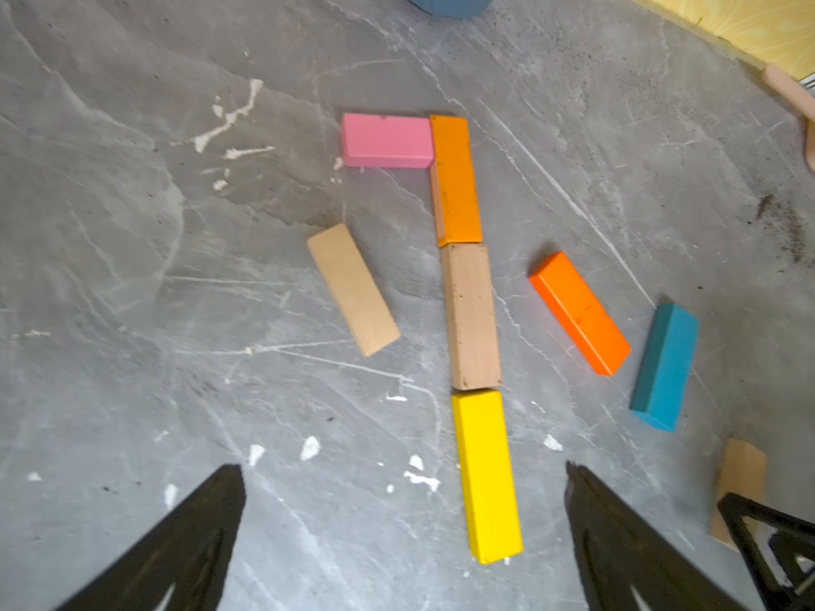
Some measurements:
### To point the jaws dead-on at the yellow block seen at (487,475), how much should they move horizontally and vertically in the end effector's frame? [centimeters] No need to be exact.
5 cm right and 11 cm down

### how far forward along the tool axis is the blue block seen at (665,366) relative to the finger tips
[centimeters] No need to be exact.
15 cm

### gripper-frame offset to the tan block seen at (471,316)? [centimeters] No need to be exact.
5 cm right, 3 cm down and 13 cm forward

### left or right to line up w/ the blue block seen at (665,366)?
right

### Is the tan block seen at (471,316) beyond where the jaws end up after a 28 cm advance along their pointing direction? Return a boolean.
false

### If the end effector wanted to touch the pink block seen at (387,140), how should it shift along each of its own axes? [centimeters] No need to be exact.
1 cm left, 6 cm up and 19 cm forward

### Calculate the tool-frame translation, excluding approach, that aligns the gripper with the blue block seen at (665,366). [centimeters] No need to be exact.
21 cm right and 9 cm down

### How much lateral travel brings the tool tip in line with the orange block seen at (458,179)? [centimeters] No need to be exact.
4 cm right

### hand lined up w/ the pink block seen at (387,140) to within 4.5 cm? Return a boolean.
false

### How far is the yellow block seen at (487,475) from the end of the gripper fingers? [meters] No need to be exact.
0.14 m

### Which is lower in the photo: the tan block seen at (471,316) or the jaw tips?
the jaw tips

